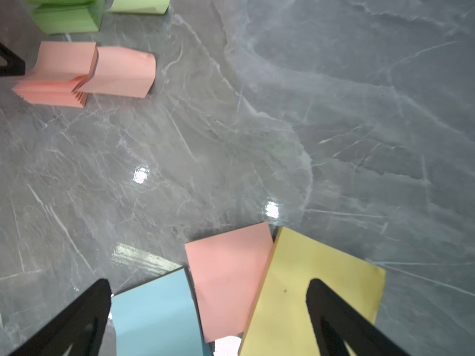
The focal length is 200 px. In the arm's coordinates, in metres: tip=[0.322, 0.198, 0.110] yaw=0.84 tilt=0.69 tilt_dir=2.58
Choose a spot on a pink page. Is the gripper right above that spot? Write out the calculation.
Pink page: pixel (228, 258)
Going straight down, the gripper lands at: (223, 257)
Offset right in the picture ≈ 0.004 m
Offset up in the picture ≈ 0.000 m
Picture right, in the arm's axes = (cos(yaw), sin(yaw)) = (cos(0.84), sin(0.84)) = (0.667, 0.745)
Picture up, in the arm's axes = (-sin(yaw), cos(yaw)) = (-0.745, 0.667)
Move = offset right · picture right + offset up · picture up = 0.004 · (0.667, 0.745) + 0.000 · (-0.745, 0.667) = (0.003, 0.003) m
New position = tip + move = (0.322, 0.198) + (0.003, 0.003) = (0.325, 0.201) m
Length of the move = √(0.003² + 0.003²) = 0.004 m
Lined up (within 0.02 m)? 0.004 < 0.02, so yes
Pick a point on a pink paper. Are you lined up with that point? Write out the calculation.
Pink paper: pixel (123, 76)
Going straight down, the gripper lands at: (223, 257)
Offset right in the picture ≈ -0.115 m
Offset up in the picture ≈ 0.183 m
Picture right, in the arm's axes = (cos(yaw), sin(yaw)) = (cos(0.84), sin(0.84)) = (0.667, 0.745)
Picture up, in the arm's axes = (-sin(yaw), cos(yaw)) = (-0.745, 0.667)
Move = offset right · picture right + offset up · picture up = -0.115 · (0.667, 0.745) + 0.183 · (-0.745, 0.667) = (-0.213, 0.036) m
New position = tip + move = (0.322, 0.198) + (-0.213, 0.036) = (0.109, 0.234) m
Length of the move = √((-0.213)² + 0.036²) = 0.216 m
Lined up (within 0.02 m)? 0.216 ≥ 0.02, so no
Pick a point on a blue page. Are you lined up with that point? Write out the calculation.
Blue page: pixel (155, 322)
Going straight down, the gripper lands at: (223, 257)
Offset right in the picture ≈ -0.059 m
Offset up in the picture ≈ -0.052 m
Picture right, in the arm's axes = (cos(yaw), sin(yaw)) = (cos(0.84), sin(0.84)) = (0.667, 0.745)
Picture up, in the arm's axes = (-sin(yaw), cos(yaw)) = (-0.745, 0.667)
Move = offset right · picture right + offset up · picture up = -0.059 · (0.667, 0.745) + (-0.052) · (-0.745, 0.667) = (-0.001, -0.079) m
New position = tip + move = (0.322, 0.198) + (-0.001, -0.079) = (0.321, 0.119) m
Length of the move = √((-0.001)² + (-0.079)²) = 0.079 m
Lined up (within 0.02 m)? 0.079 ≥ 0.02, so no
